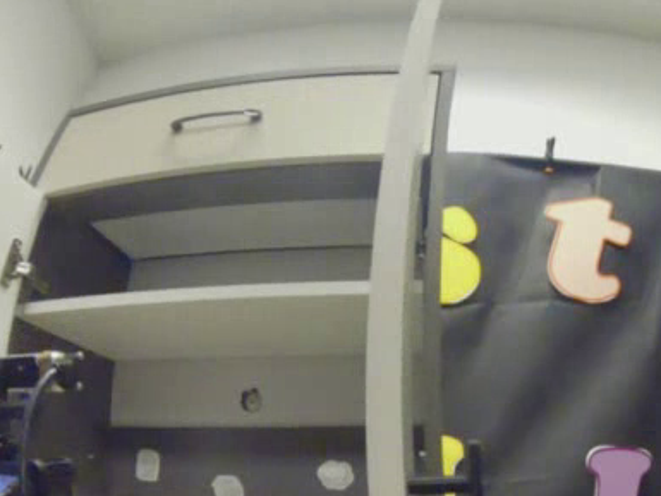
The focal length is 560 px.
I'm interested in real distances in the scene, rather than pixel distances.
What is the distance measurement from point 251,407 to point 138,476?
0.222 m

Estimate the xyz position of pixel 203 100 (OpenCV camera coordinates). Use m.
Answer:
(-0.180, -0.220, 0.686)

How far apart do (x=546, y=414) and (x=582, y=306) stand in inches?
10.30

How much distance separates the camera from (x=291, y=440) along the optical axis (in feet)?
2.352

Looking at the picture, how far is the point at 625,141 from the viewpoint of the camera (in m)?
1.312

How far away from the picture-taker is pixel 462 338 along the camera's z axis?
1.003 m

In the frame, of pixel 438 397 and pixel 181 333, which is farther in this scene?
pixel 181 333

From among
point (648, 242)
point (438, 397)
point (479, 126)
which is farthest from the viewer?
point (479, 126)

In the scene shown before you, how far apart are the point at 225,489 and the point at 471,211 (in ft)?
2.560

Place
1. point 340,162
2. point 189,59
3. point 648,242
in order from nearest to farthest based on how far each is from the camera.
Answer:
point 340,162 < point 648,242 < point 189,59

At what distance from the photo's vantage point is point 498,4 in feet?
6.147

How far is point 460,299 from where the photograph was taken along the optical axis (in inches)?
41.10

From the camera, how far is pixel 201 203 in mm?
713

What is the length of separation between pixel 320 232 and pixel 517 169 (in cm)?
62.1

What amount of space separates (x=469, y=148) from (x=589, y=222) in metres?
0.381

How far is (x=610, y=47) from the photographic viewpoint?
1689 mm

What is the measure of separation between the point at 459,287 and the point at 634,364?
1.277 ft

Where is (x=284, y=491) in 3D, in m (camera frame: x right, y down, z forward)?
(-0.085, 0.359, 0.686)

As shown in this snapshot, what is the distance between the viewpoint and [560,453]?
2.807ft

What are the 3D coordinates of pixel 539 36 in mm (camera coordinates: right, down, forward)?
(633, -903, 1774)

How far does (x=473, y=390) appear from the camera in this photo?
948 millimetres

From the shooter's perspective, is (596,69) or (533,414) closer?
(533,414)

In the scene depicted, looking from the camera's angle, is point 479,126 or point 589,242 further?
point 479,126
